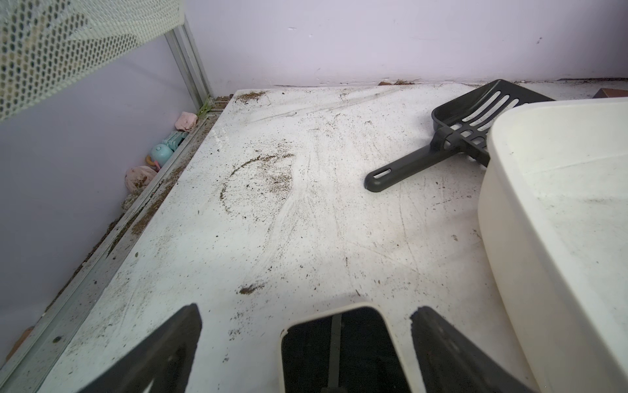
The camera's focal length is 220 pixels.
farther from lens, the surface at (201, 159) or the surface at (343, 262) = the surface at (201, 159)
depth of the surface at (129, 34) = 0.152 m
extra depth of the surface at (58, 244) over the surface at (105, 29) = 0.084 m
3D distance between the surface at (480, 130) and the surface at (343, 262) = 0.246 m
